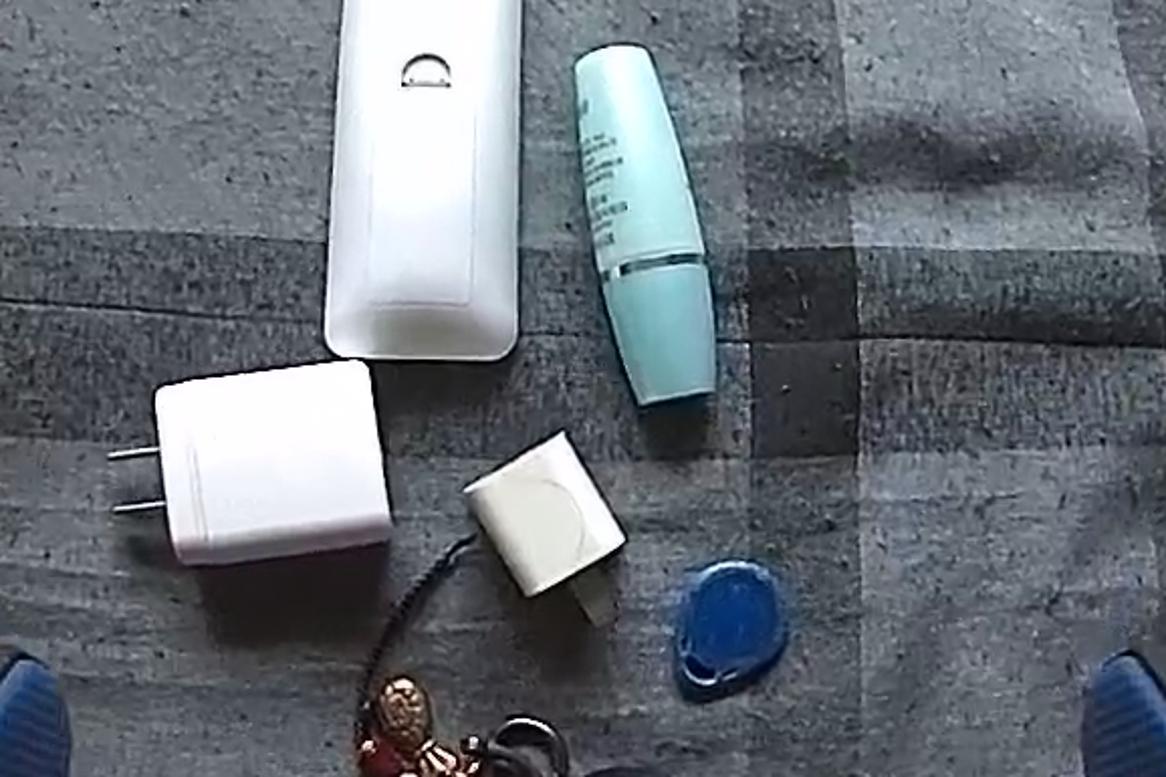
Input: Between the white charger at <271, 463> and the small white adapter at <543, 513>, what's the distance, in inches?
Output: 2.4 inches or so.
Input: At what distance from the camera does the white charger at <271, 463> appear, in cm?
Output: The depth is 26.8 centimetres.
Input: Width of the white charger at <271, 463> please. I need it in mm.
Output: About 51 millimetres, judging by the image.
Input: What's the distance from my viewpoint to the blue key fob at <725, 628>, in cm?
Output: The camera is 28.6 centimetres from the blue key fob at <725, 628>.
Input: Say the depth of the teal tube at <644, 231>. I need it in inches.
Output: The teal tube at <644, 231> sits about 11.4 inches away.
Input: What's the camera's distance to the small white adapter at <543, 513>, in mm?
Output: Approximately 272 millimetres.
